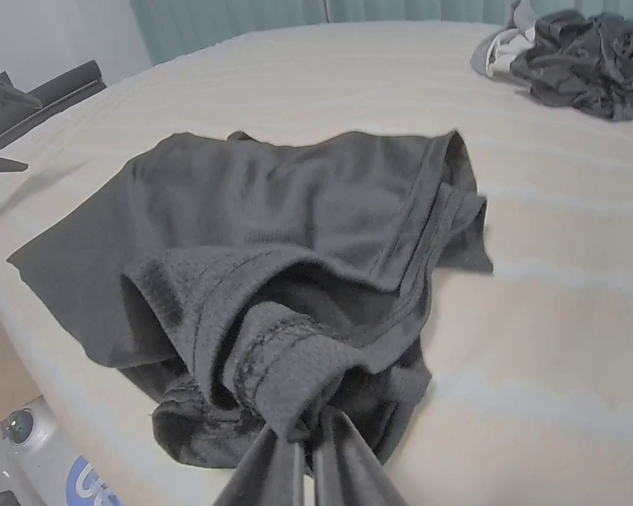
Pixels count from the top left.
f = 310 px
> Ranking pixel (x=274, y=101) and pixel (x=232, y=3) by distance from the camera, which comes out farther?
Pixel (x=232, y=3) is further.
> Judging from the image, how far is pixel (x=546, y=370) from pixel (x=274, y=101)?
About 16 inches apart.
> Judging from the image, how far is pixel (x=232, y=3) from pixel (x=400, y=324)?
They're about 86 inches apart.
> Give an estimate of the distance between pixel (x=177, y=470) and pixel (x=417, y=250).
The distance is about 6 inches.
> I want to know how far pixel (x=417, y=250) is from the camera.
About 6 inches from the camera.
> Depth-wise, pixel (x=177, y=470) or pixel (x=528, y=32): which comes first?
Pretty sure it's pixel (x=177, y=470).
